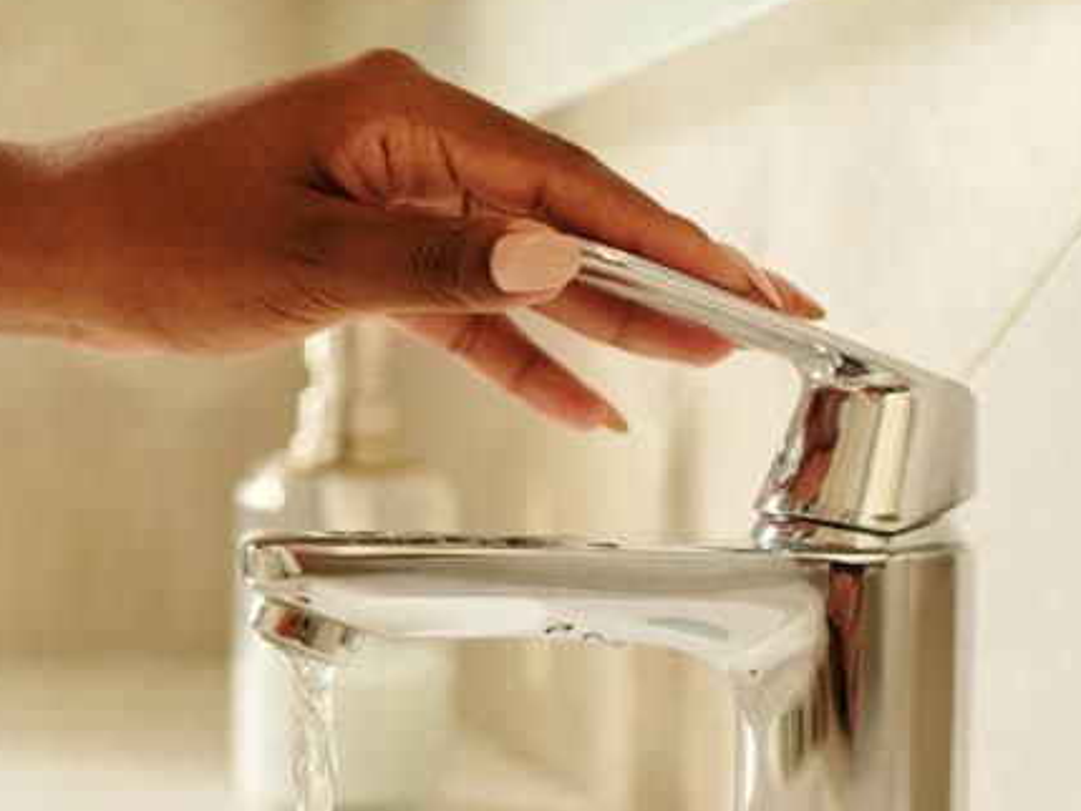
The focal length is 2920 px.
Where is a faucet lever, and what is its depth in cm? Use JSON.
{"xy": [840, 409], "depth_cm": 62.5}
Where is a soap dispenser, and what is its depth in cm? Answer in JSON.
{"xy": [318, 499], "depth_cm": 100.1}
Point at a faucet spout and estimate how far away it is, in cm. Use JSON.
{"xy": [535, 595], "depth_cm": 61.6}
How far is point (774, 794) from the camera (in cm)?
63.9
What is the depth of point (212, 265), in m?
0.678
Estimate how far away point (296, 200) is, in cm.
66.5
